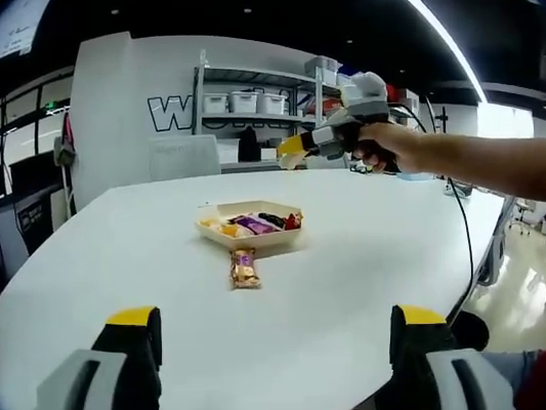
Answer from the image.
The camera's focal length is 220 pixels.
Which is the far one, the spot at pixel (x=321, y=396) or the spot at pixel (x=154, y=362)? the spot at pixel (x=321, y=396)
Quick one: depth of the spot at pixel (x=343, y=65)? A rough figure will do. about 332 centimetres
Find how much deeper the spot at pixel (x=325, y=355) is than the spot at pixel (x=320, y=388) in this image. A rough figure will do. about 3 centimetres
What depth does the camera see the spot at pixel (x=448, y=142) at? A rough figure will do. about 20 centimetres
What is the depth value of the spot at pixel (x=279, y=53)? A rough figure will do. about 279 centimetres
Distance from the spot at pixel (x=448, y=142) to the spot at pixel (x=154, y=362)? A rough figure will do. about 34 centimetres
